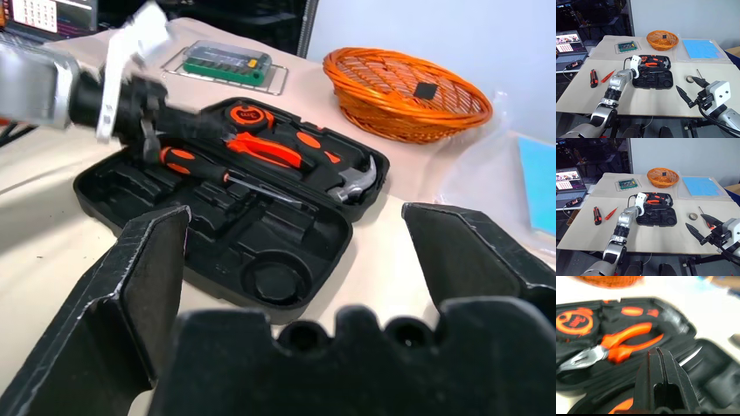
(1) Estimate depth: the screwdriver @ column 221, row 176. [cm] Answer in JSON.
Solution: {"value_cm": 35.0}
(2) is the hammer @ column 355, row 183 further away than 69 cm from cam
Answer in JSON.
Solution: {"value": false}
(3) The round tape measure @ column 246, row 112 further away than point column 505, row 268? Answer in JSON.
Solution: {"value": true}
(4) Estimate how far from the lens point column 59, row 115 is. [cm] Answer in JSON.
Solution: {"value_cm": 26.3}
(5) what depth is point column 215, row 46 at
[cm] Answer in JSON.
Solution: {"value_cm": 61.3}
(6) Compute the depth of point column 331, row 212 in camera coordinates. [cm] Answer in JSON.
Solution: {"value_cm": 33.8}
